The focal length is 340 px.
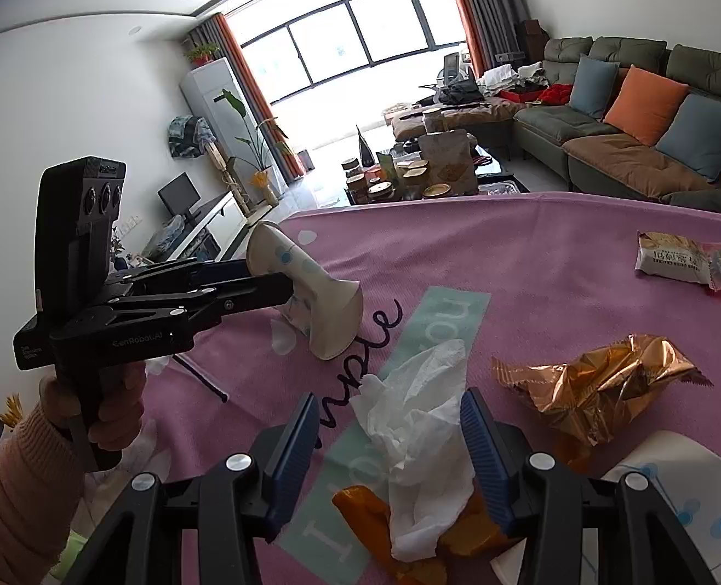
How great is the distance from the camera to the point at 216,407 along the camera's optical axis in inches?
8.38

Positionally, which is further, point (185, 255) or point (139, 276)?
point (185, 255)

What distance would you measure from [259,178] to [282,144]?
505 millimetres

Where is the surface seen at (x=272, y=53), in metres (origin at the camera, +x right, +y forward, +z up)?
(-1.221, 3.523, 3.157)

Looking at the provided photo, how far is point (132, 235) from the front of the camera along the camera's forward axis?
1865 mm

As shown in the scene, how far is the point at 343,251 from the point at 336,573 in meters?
0.240

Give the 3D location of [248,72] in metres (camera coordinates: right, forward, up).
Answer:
(-1.140, 2.674, 2.174)

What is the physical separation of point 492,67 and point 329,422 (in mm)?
3334

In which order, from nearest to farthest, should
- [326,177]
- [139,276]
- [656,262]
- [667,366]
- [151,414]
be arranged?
[667,366] < [656,262] < [139,276] < [151,414] < [326,177]

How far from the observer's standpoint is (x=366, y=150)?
1392mm

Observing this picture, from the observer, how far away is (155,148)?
2174 mm

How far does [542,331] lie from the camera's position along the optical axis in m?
0.157

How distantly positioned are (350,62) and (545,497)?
185.87 inches

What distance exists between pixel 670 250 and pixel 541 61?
3025 millimetres

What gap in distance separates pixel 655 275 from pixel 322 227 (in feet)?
0.981

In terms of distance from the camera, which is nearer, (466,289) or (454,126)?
(466,289)

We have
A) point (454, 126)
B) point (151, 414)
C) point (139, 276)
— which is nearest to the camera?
point (139, 276)

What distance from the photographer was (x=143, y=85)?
2.016 m

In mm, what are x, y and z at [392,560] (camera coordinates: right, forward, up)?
(10, 96, -100)

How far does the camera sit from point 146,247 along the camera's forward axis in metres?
1.958

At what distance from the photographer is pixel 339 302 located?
0.187 meters

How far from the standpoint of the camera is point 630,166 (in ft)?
2.658

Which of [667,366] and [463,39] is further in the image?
[463,39]
